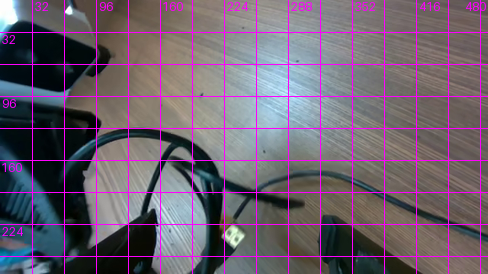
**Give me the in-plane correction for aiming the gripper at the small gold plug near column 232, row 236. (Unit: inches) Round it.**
left by 0in, down by 3in

